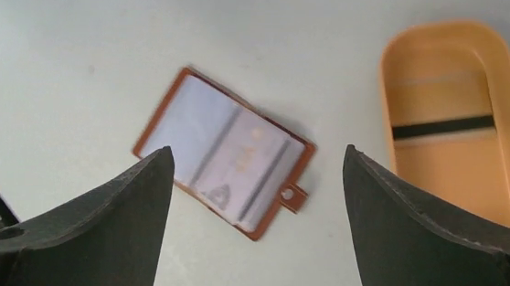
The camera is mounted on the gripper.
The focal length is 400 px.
- I'm curious, is the card holder at (242,158) narrower than 6.4 inches?
- yes
- right or left: where does the orange tray at (458,143) have to go to get to the card holder at (242,158)?
- left
